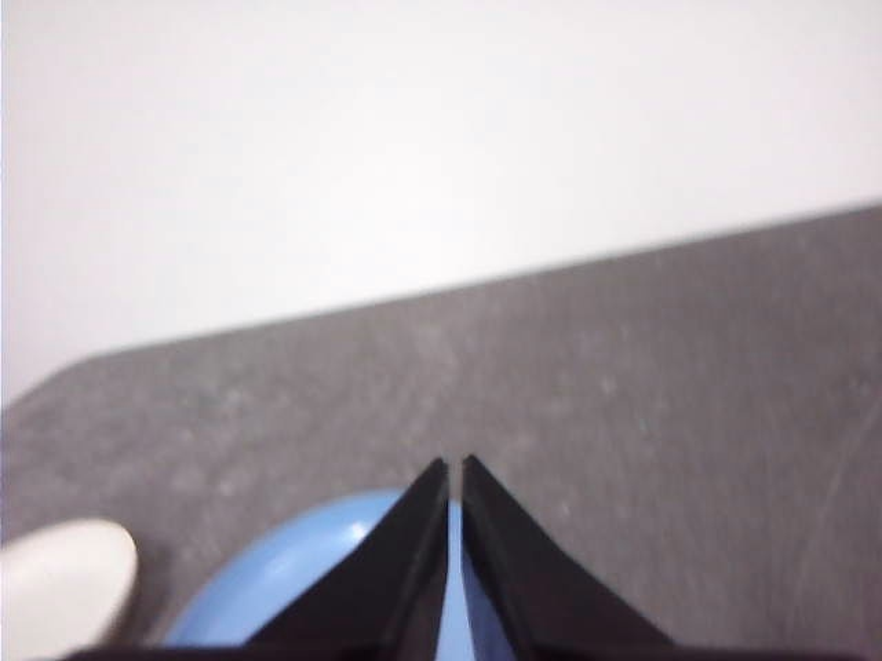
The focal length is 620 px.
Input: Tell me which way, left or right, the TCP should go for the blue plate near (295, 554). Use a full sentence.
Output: The side of the gripper that the blue plate near (295, 554) is on is the left.
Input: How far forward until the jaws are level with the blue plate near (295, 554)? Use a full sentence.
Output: Along where the gripper points, the separation between its tips and the blue plate near (295, 554) is 21.8 cm.
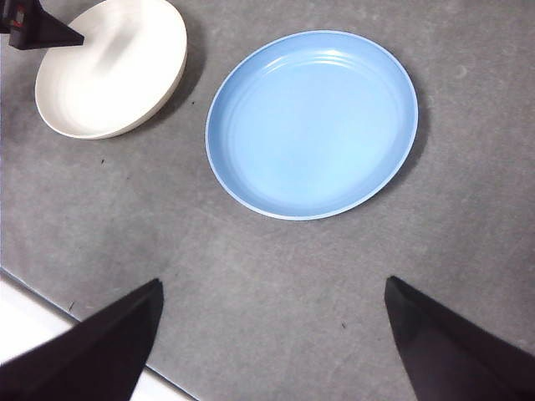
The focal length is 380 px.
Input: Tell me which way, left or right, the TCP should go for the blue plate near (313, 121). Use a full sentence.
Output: The side of the gripper that the blue plate near (313, 121) is on is the right.
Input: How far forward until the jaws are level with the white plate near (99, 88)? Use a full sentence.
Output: Along where the gripper points, the separation between its tips and the white plate near (99, 88) is 37.1 cm.
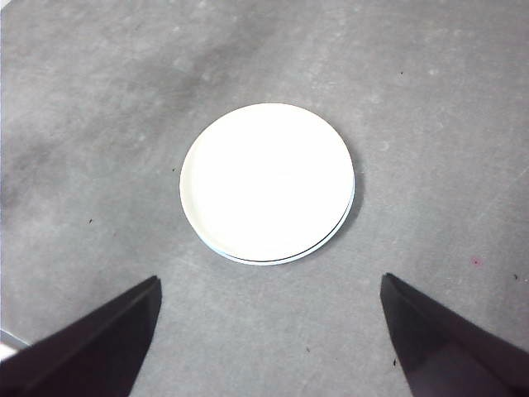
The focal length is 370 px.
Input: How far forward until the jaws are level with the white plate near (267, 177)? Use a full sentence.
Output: Along where the gripper points, the separation between its tips and the white plate near (267, 177) is 33.7 cm.
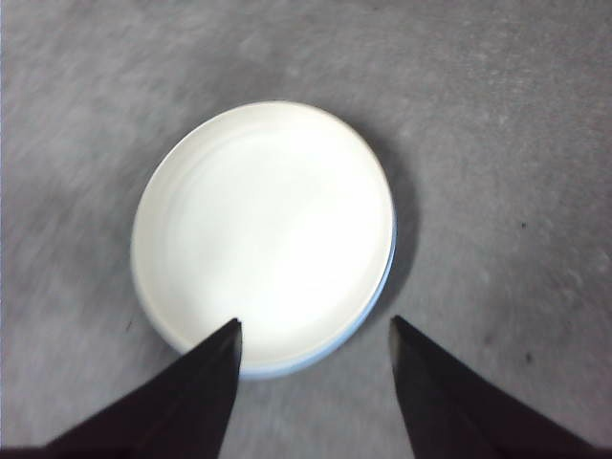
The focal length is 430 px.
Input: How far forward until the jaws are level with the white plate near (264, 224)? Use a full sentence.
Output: Along where the gripper points, the separation between its tips and the white plate near (264, 224) is 21.5 cm.
